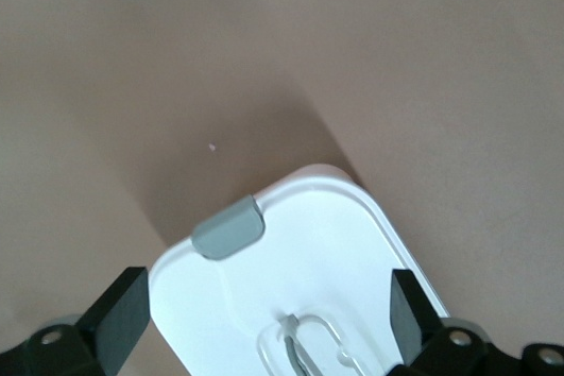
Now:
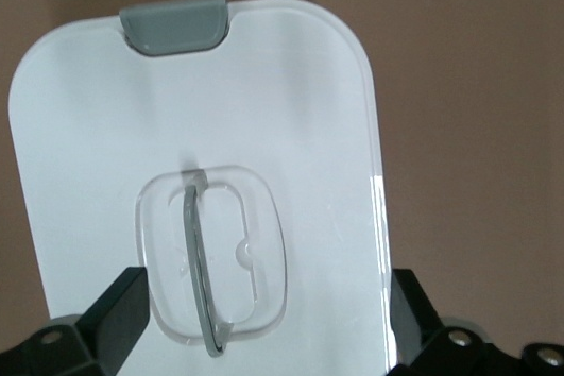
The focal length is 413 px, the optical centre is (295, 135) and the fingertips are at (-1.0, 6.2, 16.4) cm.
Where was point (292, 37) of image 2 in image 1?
[311, 210]
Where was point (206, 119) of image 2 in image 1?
[277, 283]
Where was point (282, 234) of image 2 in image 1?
[364, 335]
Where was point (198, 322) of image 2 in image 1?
out of view
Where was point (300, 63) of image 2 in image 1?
[324, 224]
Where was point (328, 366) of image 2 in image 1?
out of view
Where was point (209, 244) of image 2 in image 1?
[318, 359]
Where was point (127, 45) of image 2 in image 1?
[205, 258]
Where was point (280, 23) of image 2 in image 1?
[299, 204]
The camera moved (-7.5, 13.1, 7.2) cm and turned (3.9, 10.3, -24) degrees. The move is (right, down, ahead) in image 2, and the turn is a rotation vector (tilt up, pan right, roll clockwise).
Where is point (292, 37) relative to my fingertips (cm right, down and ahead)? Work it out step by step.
Match in image 1: (311, 210)
Lens distortion: small
Without the rotation = (311, 210) rotated by (-3.9, -10.3, 24) degrees = (199, 225)
Parallax in y = 225 - 37 = 188 px
Pixels from centre = 225 - 135 = 90 px
Depth = (focal length * move down - pixels from centre * move ahead) / parallax = (413 * 13.1 - 90 * 7.2) / 188 = (5410.3 - 648) / 188 = 4762.3 / 188 = 25.3 cm
Right of the camera = (x - centre x) * depth / focal length = (292 - 295) * 25.3 / 413 = -0.2 cm
Down from the camera = (y - centre y) * depth / focal length = (37 - 135) * 25.3 / 413 = -6.0 cm
Offset = (right, down, depth) - fingertips = (-0.2, -6.0, 25.3) - (-1.0, 6.2, 16.4) = (0.8, -12.2, 8.9) cm
Between the fingers? no
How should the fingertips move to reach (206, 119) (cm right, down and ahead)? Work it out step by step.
Match in image 1: (277, 283)
Lens distortion: small
Without the rotation = (277, 283) rotated by (-3.9, -10.3, 24) degrees = (132, 284)
Parallax in y = 284 - 119 = 165 px
Pixels from centre = 284 - 135 = 149 px
Depth = (focal length * move down - pixels from centre * move ahead) / parallax = (413 * 13.1 - 149 * 7.2) / 165 = (5410.3 - 1072.8) / 165 = 4337.5 / 165 = 26.3 cm
Right of the camera = (x - centre x) * depth / focal length = (206 - 295) * 26.3 / 413 = -5.7 cm
Down from the camera = (y - centre y) * depth / focal length = (119 - 135) * 26.3 / 413 = -1.0 cm
Offset = (right, down, depth) - fingertips = (-5.7, -1.0, 26.3) - (-1.0, 6.2, 16.4) = (-4.7, -7.2, 9.9) cm
Between the fingers? no
